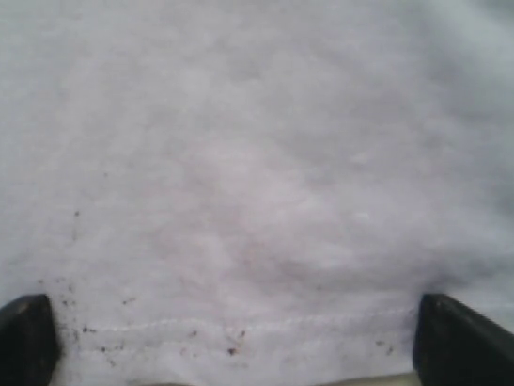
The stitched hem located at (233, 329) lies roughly 0.4 centimeters from the fingertips.
